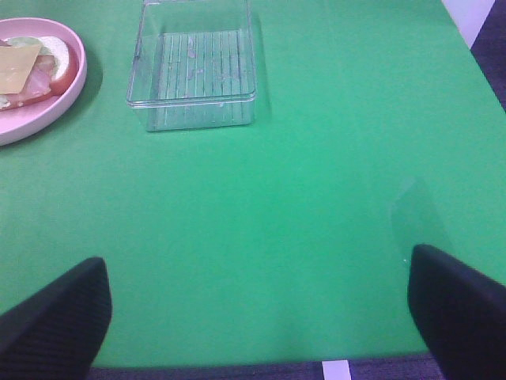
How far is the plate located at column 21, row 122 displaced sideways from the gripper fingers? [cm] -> Around 24.6 centimeters left.
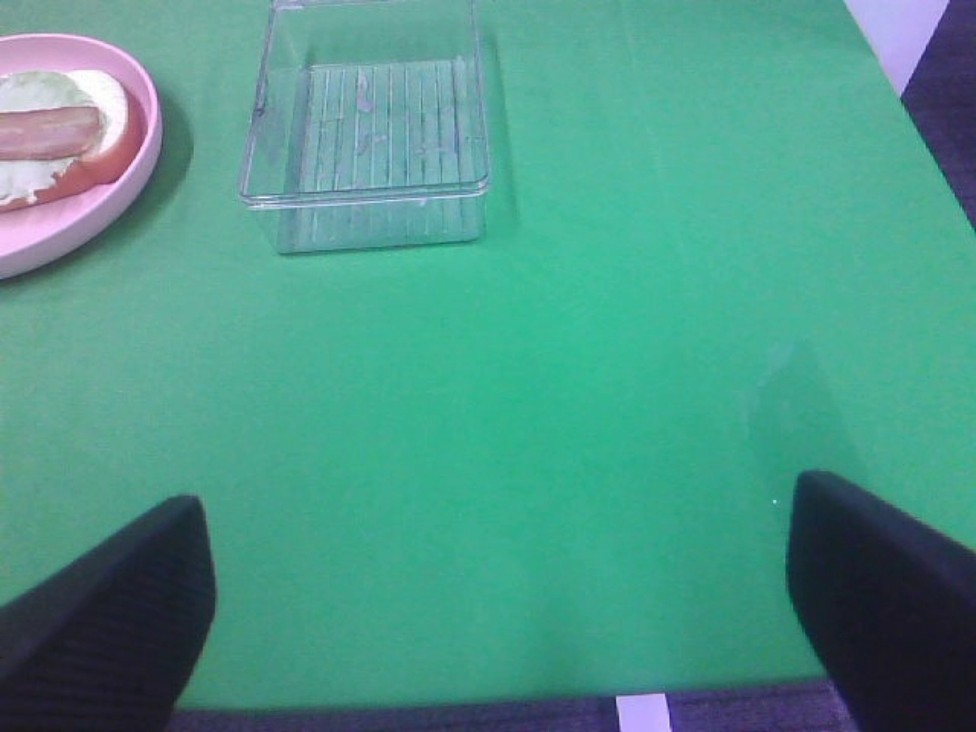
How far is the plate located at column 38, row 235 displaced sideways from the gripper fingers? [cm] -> Around 24.7 centimeters left.
